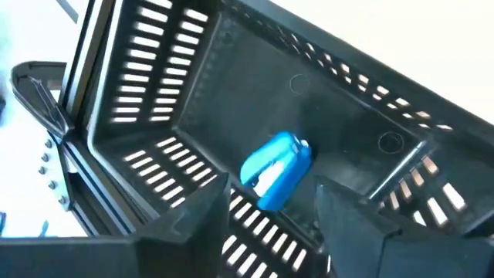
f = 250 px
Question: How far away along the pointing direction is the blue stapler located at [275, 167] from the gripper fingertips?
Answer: About 0.023 meters

